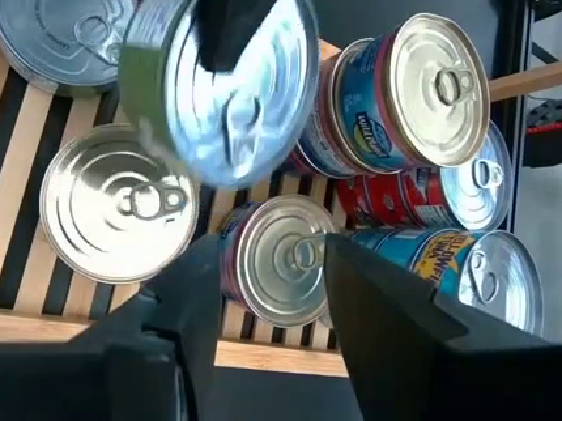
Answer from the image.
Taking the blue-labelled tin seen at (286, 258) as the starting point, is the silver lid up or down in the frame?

up

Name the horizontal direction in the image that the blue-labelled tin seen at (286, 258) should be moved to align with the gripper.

left

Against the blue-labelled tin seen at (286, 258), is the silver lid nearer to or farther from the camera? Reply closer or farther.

closer

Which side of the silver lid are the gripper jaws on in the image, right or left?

right

